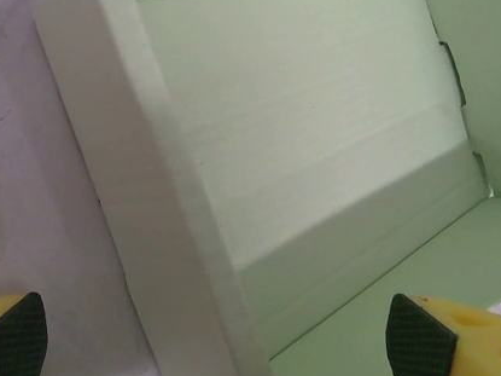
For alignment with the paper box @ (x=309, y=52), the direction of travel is right.
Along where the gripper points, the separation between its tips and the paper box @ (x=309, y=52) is 76mm.
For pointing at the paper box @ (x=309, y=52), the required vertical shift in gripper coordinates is up.
